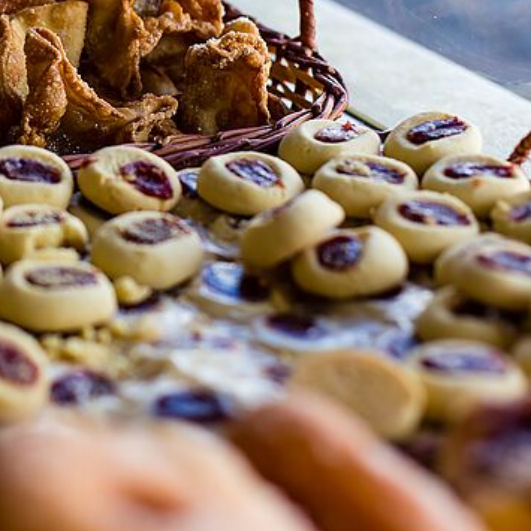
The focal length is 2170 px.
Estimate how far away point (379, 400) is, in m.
0.678
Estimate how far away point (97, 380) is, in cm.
72.1
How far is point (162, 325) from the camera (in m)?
0.755
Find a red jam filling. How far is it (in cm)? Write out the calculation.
Pixel: (464, 361)
Opposite edges: (419, 359), (504, 361)
Apparent size = √((504 - 419)² + (361 - 359)²) = 85 px
True size ≈ 2.7 cm
Depth = focal length · true size / apparent size = 2170 · 2.7 / 85 = 68.9 cm
